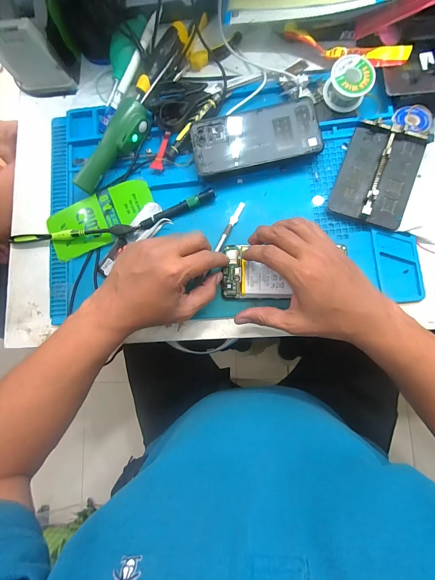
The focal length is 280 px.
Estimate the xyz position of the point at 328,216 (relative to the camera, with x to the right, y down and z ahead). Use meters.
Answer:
(0.145, -0.095, 0.359)

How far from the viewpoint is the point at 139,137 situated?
0.38m

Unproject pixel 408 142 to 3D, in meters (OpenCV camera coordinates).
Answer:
(0.244, -0.189, 0.352)

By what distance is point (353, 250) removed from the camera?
1.148ft

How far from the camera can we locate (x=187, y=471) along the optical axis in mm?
256

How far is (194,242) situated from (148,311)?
8.7 centimetres

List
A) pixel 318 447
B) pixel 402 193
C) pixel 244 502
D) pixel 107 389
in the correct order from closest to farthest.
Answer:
pixel 244 502, pixel 318 447, pixel 402 193, pixel 107 389

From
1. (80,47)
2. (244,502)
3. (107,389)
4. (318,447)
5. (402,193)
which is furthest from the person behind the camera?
(107,389)

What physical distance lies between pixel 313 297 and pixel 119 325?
200 mm

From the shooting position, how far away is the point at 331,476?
9.23 inches

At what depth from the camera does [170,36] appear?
374mm

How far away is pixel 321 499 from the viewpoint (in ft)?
0.70

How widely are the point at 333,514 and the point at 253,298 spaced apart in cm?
21.7

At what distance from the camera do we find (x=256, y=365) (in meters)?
1.05

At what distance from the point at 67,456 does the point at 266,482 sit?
3.980ft

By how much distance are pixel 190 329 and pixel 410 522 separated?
0.26m

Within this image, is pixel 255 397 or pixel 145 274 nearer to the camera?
pixel 145 274

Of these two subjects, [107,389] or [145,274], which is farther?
[107,389]

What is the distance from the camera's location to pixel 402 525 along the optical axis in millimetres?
192

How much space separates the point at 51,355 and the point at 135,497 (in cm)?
15.8

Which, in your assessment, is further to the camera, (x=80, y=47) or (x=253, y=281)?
(x=80, y=47)

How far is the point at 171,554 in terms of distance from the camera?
18.4 cm

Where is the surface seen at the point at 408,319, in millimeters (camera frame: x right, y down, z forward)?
(195, 31, 282)
